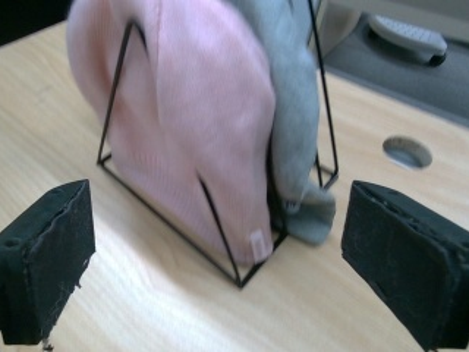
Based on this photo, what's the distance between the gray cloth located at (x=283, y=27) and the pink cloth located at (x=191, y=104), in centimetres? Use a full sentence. The segment joining the gray cloth located at (x=283, y=27) and the pink cloth located at (x=191, y=104) has a length of 7.8 cm.
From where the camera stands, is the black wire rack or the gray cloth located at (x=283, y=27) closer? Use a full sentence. In this photo, of the black wire rack and the gray cloth located at (x=283, y=27), the one closer to the camera is the gray cloth.
